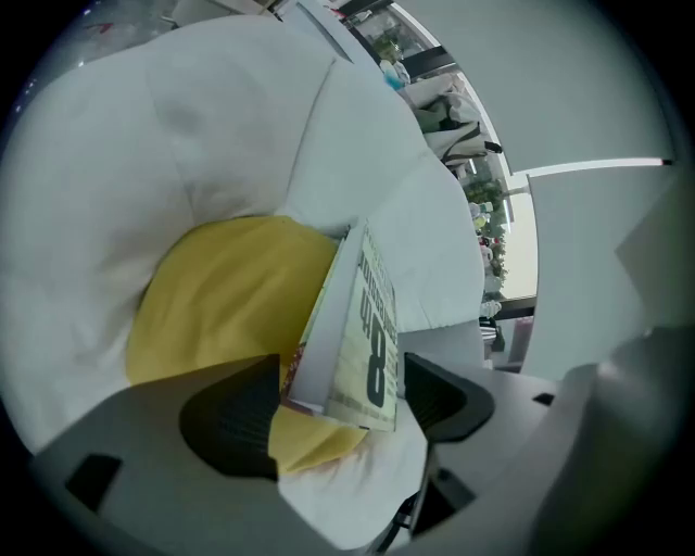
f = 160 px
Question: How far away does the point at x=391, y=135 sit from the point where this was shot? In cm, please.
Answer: 24.7 cm

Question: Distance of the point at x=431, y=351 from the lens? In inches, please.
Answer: 14.3 in

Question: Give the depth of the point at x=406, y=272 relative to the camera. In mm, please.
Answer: 370 mm

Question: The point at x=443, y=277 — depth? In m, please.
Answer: 0.380 m

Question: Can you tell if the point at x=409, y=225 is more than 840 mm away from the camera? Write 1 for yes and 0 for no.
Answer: 0

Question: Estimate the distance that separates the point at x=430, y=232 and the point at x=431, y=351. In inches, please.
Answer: 11.5 in

